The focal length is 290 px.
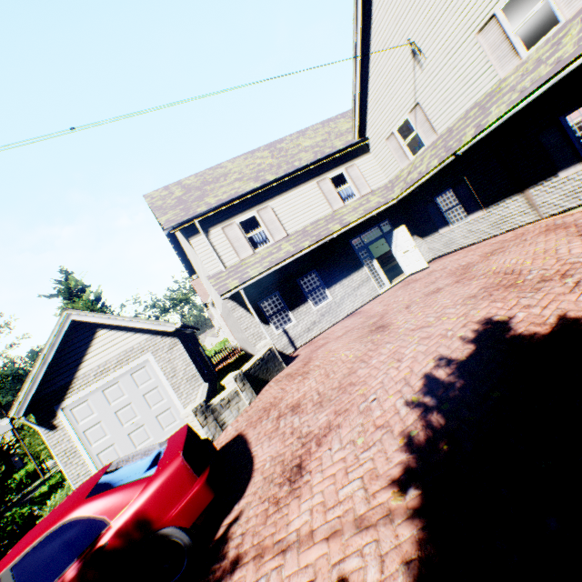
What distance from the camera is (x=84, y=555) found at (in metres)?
3.33

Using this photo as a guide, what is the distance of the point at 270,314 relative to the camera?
12805mm

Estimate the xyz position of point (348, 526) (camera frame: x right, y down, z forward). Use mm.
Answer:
(537, 2195, 2707)

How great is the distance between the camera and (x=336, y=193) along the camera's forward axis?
547 inches

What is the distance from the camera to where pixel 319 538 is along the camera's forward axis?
9.18 feet

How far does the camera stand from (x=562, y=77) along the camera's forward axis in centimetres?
677

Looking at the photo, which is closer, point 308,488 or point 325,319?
point 308,488

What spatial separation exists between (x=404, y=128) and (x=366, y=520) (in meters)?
17.7

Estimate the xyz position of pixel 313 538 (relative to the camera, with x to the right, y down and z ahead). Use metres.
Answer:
(0.22, 2.42, 2.84)

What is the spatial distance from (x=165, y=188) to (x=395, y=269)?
48.6ft

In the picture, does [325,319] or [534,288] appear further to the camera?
[325,319]

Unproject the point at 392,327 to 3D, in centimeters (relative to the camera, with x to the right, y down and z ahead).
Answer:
(245, 89, 704)

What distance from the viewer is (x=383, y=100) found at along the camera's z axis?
12.7 metres

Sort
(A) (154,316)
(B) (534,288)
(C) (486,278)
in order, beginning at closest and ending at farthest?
(B) (534,288) < (C) (486,278) < (A) (154,316)

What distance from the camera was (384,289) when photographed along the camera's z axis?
45.5 feet

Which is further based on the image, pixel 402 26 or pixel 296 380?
pixel 402 26

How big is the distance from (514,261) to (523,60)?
6.12 metres

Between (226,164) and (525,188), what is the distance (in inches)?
584

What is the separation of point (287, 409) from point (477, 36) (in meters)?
12.0

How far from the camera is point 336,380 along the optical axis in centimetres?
585

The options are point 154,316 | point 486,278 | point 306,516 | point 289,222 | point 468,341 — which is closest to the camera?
point 306,516

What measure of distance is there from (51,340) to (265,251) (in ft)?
27.1

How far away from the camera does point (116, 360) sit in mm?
10797
